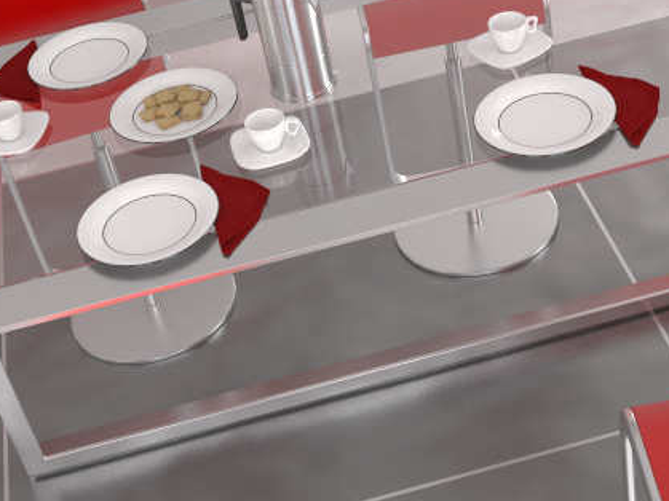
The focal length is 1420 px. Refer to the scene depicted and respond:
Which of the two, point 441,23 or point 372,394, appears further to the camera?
point 372,394

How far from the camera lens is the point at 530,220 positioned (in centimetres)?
352

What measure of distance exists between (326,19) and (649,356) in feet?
3.75

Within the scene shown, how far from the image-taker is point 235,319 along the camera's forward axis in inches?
136

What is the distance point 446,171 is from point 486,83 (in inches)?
9.1

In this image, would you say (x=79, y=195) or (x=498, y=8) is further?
(x=498, y=8)

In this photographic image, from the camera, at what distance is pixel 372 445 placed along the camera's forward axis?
3052mm

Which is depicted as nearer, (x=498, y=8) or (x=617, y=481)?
(x=498, y=8)

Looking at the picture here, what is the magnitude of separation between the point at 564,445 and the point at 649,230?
0.72m

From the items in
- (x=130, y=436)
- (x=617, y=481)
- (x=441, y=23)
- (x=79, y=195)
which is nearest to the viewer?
(x=79, y=195)

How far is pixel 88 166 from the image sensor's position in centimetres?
226

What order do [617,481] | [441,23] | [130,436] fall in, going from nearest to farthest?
[441,23] < [617,481] < [130,436]

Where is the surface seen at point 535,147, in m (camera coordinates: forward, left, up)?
(2.09, -0.30, 0.15)

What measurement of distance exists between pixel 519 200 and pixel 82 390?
118cm

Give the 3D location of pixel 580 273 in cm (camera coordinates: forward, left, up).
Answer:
(336, -59, -5)

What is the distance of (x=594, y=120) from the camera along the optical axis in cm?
211

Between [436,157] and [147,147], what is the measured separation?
48 centimetres

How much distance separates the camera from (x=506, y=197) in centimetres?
202

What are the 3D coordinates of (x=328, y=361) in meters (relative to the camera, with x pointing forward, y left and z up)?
(3.28, 0.01, -0.26)

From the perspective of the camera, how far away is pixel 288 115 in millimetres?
2276

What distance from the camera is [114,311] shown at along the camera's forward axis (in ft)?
11.6

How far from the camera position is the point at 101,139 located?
2314mm

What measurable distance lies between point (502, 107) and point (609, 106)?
0.54ft
